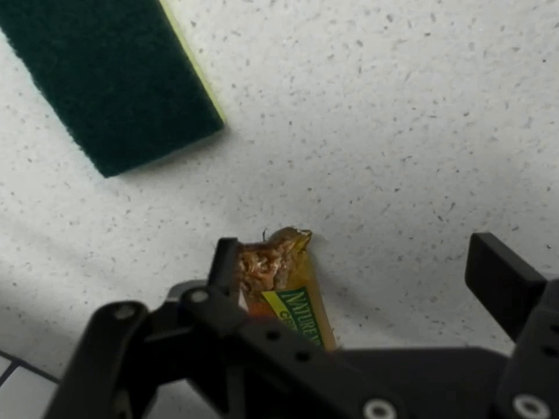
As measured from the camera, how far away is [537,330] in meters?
0.094

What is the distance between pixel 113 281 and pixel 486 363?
22.4 cm

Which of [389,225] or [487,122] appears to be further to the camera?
[389,225]

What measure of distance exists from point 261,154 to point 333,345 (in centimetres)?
12.4

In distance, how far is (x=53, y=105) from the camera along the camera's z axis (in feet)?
0.657

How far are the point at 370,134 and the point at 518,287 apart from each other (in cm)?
10.2

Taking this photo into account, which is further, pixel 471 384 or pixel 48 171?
pixel 48 171

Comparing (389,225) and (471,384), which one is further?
(389,225)

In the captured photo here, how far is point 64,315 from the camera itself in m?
0.279

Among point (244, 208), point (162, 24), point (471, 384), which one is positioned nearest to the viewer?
point (471, 384)

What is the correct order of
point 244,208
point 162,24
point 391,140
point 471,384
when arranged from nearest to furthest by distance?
point 471,384
point 162,24
point 391,140
point 244,208

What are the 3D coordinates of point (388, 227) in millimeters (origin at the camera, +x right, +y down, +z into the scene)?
(58, 9, 227)

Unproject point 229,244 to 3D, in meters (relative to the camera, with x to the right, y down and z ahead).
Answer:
(-0.017, 0.012, 0.148)

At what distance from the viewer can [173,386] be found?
28.9 cm

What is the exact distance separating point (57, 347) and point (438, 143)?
276 mm

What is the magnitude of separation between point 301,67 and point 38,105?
5.38 inches

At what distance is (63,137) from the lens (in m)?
0.224

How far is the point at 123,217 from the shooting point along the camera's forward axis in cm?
24.1

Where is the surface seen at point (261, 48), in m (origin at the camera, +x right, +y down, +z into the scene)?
(-0.008, -0.073, 0.194)

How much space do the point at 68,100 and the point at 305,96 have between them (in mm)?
111

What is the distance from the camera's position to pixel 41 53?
0.622ft

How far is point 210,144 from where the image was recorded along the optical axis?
0.217 meters

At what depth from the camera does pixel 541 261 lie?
22.6 centimetres
